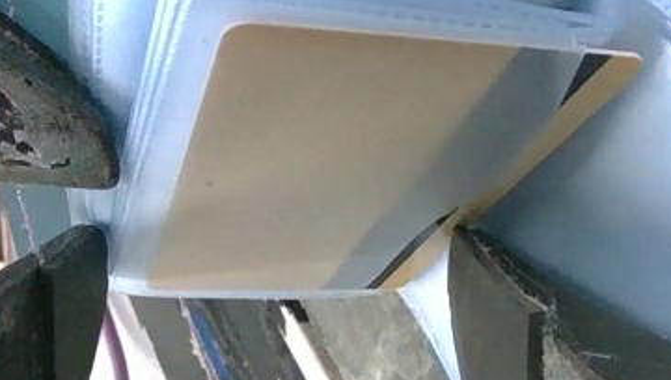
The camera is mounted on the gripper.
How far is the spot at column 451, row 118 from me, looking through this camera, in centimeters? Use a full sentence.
In this image, the depth of the spot at column 451, row 118 is roughly 11.3 cm.
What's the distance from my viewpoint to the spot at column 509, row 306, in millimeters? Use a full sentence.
The spot at column 509, row 306 appears at a camera distance of 105 mm.
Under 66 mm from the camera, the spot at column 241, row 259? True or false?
False
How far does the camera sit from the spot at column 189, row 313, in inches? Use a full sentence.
In camera coordinates, the spot at column 189, row 313 has a depth of 12.1 in.
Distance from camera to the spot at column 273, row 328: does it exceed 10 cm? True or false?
True
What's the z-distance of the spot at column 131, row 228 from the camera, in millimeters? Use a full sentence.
The distance between the lens and the spot at column 131, row 228 is 128 mm.
